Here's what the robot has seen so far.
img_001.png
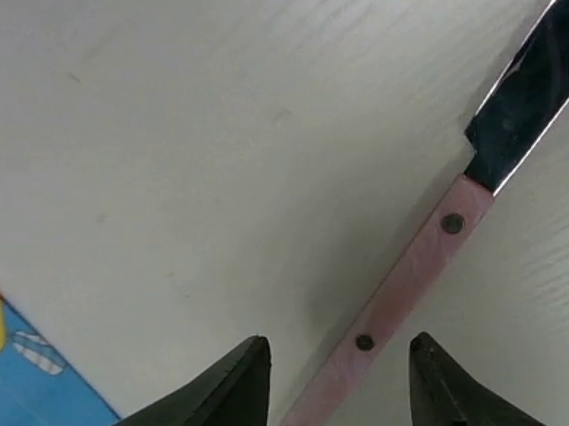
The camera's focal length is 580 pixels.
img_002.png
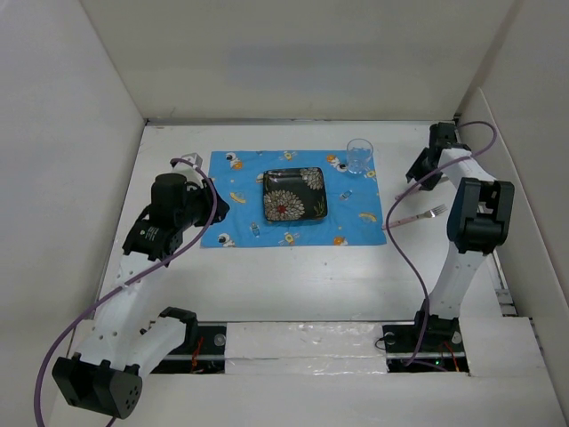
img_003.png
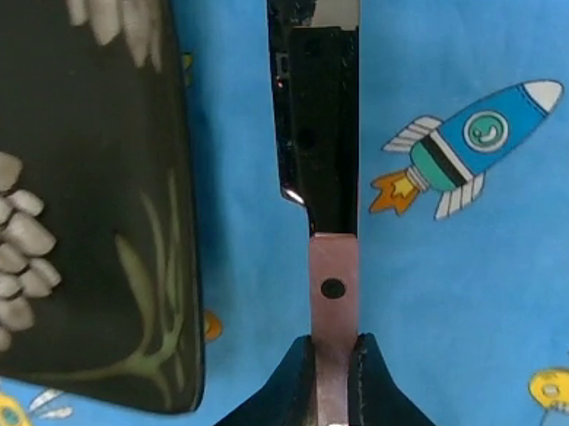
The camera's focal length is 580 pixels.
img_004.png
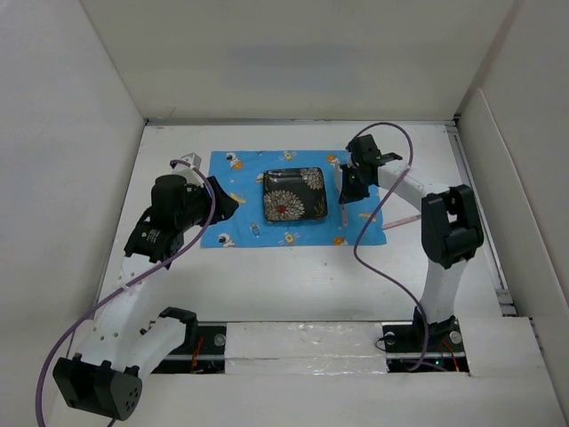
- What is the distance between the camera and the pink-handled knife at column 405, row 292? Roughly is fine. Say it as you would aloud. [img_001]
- One hundred seventy-two millimetres
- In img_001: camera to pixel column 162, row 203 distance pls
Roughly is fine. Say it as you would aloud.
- One hundred eighty-six millimetres
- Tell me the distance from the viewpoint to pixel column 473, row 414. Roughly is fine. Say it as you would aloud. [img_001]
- Eighty-five millimetres
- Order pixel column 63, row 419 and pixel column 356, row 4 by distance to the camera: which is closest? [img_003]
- Pixel column 356, row 4
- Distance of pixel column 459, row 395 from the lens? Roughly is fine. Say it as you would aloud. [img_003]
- One hundred eighty millimetres
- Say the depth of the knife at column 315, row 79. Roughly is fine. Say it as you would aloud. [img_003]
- One hundred twenty-four millimetres
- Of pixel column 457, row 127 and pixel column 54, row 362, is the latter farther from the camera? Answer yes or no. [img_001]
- Yes
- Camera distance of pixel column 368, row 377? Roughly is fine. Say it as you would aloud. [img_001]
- One hundred eighty-six millimetres
